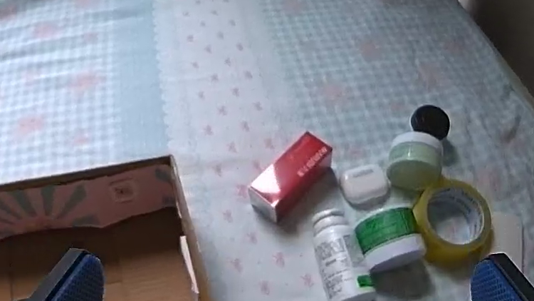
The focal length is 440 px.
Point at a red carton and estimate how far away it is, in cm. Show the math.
Position in the image: (291, 175)
Opposite edges: (256, 211), (325, 142)
Size in the image = √((325 − 256)² + (211 − 142)²) = 98 px
Real size ≈ 12.2 cm
Depth = focal length × real size / size in the image = 440 × 12.2 / 98 = 54.8 cm
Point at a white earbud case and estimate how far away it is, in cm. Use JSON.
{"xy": [364, 186], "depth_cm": 56.6}
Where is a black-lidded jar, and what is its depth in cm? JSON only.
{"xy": [430, 122], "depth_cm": 59.0}
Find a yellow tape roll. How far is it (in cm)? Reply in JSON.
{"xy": [453, 222], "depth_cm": 55.1}
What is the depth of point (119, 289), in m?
0.445
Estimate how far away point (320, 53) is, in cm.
73.4
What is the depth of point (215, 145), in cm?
59.5
